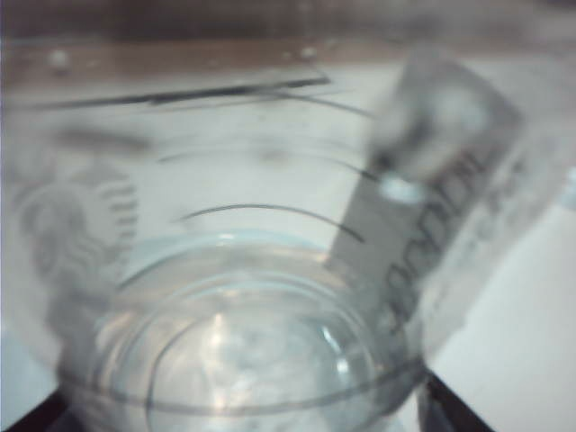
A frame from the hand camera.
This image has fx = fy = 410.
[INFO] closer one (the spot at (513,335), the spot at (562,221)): the spot at (513,335)
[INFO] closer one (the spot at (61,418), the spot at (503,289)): the spot at (61,418)
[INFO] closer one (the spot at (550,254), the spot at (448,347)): the spot at (448,347)
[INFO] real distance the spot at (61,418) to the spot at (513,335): 5.5 inches
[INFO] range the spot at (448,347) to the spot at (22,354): 5.4 inches
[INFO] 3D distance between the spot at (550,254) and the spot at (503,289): 1.5 inches
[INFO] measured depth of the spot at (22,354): 4.9 inches
